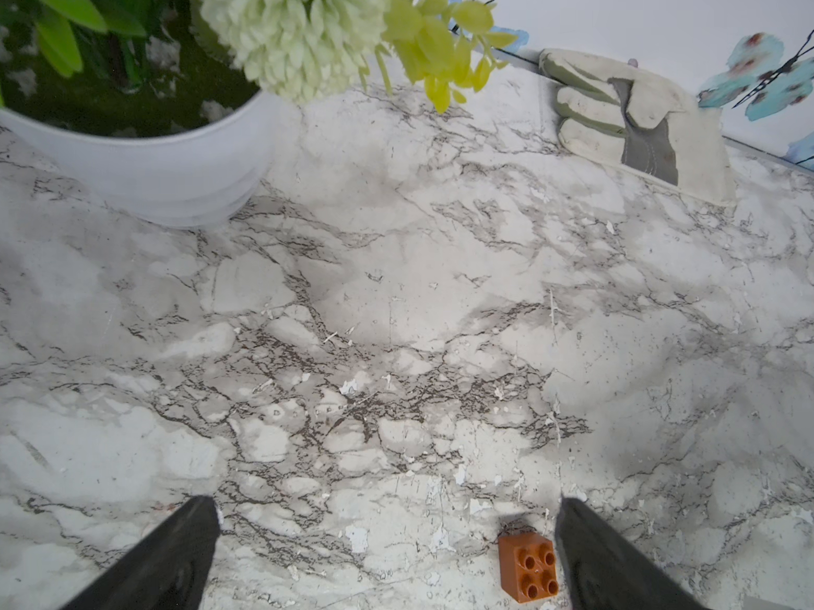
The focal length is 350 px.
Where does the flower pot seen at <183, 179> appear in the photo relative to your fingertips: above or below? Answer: above
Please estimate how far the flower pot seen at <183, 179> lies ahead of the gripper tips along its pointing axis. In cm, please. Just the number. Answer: 9.7
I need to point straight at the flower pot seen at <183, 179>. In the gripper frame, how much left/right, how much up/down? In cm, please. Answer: 8.5 to the left, 6.8 up
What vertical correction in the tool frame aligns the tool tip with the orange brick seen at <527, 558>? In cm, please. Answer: 16.0 down
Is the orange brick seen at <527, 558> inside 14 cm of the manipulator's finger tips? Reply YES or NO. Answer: NO
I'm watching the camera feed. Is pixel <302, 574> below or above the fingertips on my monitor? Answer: below
